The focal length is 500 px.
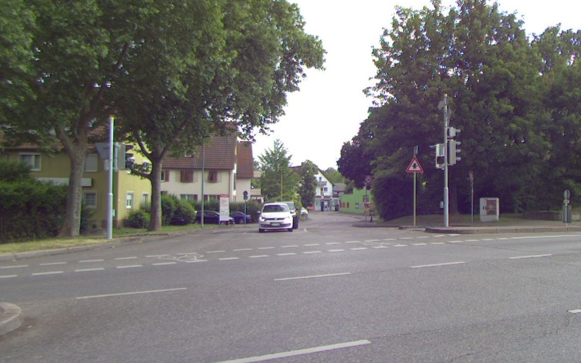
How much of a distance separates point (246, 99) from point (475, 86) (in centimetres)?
1463

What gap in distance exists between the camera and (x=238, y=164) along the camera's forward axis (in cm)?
7932

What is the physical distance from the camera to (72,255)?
1214 centimetres

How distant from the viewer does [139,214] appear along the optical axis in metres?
42.6

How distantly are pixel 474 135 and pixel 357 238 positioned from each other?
61.0ft

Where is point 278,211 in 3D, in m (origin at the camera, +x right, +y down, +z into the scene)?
(-0.53, 1.39, 24.58)

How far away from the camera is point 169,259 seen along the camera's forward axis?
10.9m

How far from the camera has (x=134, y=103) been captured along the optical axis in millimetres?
30450

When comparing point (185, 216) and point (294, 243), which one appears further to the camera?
point (185, 216)

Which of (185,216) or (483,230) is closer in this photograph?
(483,230)

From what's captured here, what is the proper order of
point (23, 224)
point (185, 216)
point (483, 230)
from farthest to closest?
point (185, 216), point (23, 224), point (483, 230)

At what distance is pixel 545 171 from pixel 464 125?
644cm

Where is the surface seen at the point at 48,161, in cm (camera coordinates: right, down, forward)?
(-1899, -148, 4214)

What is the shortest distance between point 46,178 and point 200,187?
28153mm

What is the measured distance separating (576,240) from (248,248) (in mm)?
9350

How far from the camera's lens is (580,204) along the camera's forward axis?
98.0 feet

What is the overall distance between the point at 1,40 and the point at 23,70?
130cm

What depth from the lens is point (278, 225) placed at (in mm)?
24236

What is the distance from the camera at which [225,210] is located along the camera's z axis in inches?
1942

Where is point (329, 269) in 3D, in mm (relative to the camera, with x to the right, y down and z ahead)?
(711, 1512, 8915)

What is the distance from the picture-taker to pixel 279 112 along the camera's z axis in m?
30.8

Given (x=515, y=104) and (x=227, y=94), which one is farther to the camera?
(x=515, y=104)

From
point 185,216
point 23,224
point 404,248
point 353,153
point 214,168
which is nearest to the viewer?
point 404,248
